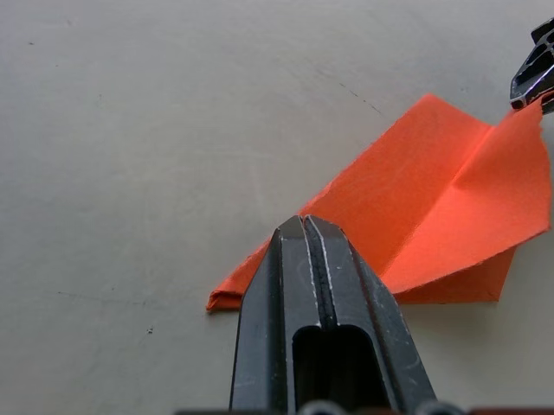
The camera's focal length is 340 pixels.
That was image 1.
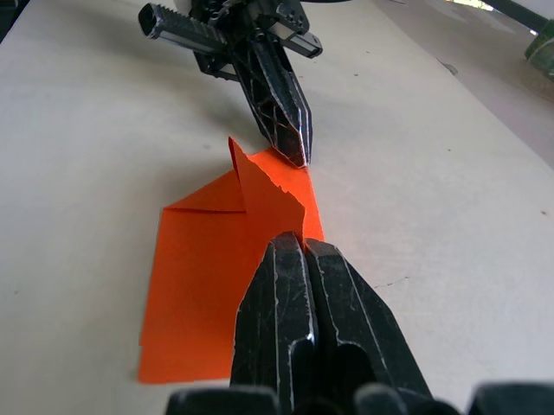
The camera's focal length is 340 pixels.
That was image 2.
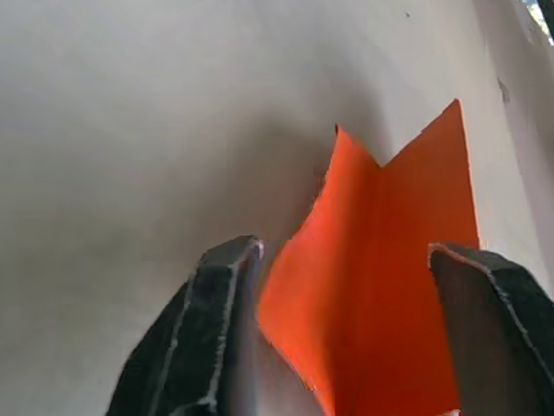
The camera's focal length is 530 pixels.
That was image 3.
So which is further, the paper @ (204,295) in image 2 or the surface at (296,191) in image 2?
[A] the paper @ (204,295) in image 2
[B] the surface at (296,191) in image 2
[B] the surface at (296,191) in image 2

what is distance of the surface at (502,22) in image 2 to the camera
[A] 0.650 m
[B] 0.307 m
[A] 0.650 m

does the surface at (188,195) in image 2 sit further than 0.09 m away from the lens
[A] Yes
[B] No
[A] Yes

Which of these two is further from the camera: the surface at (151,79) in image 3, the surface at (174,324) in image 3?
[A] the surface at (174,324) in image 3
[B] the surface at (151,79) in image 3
[B] the surface at (151,79) in image 3

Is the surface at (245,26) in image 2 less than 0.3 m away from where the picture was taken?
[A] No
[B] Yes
[B] Yes

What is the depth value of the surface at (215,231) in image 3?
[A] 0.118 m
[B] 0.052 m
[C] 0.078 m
[A] 0.118 m

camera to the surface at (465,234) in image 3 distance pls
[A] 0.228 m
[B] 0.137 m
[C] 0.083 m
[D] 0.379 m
[B] 0.137 m

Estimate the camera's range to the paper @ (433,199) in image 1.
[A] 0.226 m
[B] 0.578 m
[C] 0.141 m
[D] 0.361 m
[C] 0.141 m

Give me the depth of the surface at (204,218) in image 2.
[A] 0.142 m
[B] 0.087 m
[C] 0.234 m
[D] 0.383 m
[A] 0.142 m

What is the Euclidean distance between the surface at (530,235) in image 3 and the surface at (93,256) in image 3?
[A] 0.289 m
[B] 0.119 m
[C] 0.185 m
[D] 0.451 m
[A] 0.289 m

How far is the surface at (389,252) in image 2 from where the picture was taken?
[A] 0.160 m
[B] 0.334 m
[A] 0.160 m

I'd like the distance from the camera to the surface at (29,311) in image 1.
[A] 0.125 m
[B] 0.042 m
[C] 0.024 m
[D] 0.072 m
[D] 0.072 m

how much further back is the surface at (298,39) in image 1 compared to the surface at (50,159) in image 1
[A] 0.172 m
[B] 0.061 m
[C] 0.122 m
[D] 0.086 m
[B] 0.061 m

